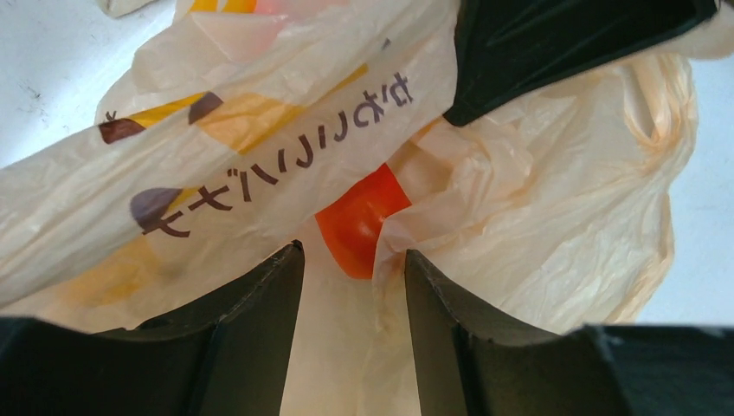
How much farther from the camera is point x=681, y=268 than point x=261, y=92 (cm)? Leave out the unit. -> 9.3
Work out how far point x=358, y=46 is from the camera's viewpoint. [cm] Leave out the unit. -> 10.7
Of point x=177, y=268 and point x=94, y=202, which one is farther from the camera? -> point x=177, y=268
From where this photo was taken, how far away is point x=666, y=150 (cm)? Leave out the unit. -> 18.9
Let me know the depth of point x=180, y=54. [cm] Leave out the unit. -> 13.7
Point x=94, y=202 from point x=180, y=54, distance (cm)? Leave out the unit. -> 6.6
